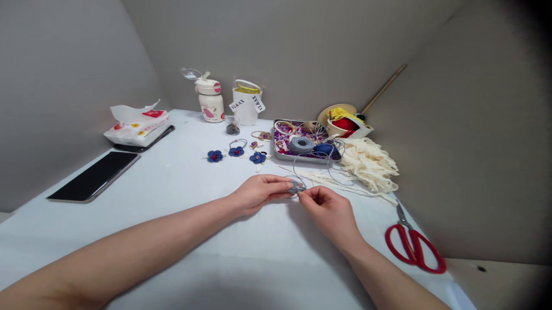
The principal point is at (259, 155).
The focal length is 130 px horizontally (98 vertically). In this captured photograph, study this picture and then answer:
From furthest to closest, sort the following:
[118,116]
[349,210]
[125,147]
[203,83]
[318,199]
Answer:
[203,83] > [125,147] > [118,116] > [318,199] > [349,210]

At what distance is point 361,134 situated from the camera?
0.43m

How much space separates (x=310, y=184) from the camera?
13.82 inches

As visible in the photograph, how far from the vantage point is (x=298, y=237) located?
25.8 cm

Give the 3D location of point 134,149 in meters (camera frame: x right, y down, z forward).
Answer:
(-0.351, -0.022, 0.377)

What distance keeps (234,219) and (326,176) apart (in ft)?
0.89

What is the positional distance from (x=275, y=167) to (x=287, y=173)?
1.61 inches

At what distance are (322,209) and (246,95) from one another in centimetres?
46.9

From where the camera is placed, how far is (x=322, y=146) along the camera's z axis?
39.1cm

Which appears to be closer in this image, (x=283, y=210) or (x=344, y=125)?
(x=283, y=210)

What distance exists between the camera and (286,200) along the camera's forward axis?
1.002ft

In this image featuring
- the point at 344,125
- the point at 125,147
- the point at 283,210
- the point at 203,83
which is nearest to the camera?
the point at 283,210

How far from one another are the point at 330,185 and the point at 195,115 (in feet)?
1.96

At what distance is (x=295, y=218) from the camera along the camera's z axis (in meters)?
0.27

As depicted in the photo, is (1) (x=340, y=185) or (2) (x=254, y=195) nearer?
(2) (x=254, y=195)

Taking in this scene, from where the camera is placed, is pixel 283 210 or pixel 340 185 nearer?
pixel 283 210

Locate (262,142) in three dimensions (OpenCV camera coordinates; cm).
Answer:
(0.9, -5.4, 44.8)

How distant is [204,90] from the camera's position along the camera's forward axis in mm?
430

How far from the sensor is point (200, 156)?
384 mm

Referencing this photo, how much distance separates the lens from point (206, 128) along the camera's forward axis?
0.50m

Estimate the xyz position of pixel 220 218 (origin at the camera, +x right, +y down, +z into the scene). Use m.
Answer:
(-0.062, 0.134, 0.212)

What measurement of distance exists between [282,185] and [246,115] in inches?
15.46

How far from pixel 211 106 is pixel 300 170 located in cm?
41.8
